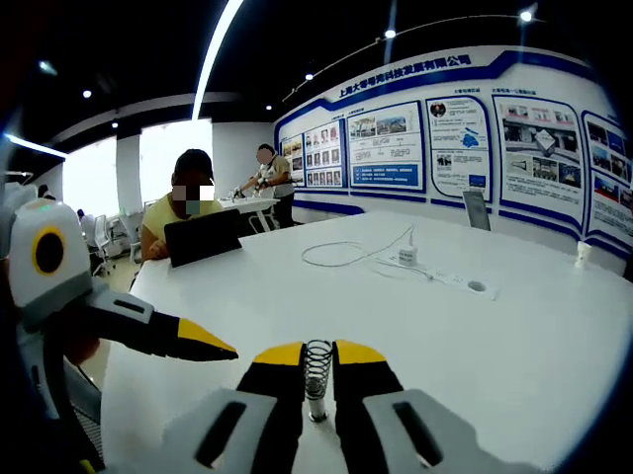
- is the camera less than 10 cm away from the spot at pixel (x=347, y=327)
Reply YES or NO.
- NO.
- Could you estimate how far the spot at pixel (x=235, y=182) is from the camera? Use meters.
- Around 4.220 m.
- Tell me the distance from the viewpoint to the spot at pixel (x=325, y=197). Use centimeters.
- Around 346.8 cm.
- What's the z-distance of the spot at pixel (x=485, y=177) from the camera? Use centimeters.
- Around 141.0 cm.
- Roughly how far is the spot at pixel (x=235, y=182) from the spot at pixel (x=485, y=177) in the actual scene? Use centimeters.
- Around 448.8 cm.
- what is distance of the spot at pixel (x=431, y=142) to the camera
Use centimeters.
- Around 176.8 cm.
